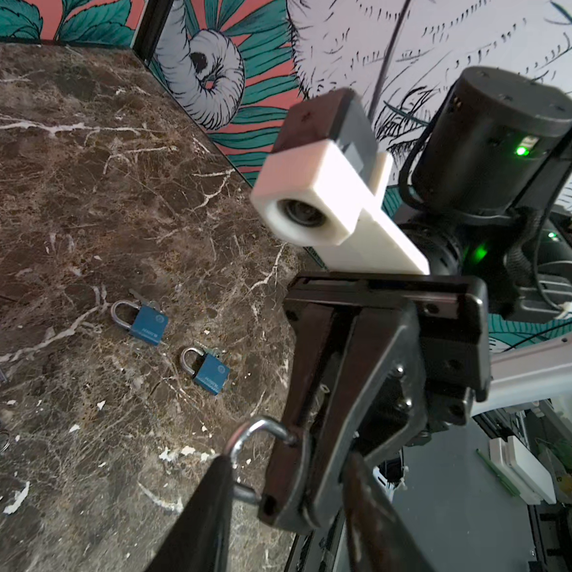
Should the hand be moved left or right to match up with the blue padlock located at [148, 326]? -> left
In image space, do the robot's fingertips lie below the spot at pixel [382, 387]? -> yes
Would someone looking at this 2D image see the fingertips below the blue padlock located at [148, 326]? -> yes
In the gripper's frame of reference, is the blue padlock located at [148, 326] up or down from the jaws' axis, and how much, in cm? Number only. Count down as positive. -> 12.4
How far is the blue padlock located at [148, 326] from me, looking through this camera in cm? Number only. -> 37.9
